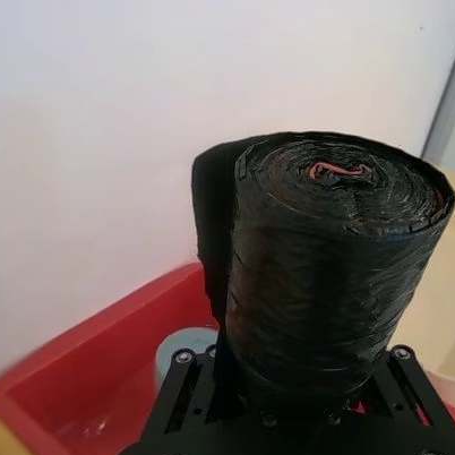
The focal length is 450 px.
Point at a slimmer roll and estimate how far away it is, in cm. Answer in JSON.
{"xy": [342, 215], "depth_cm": 8.5}
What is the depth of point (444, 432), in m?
0.11
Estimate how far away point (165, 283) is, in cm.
33.4
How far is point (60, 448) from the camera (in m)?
0.22
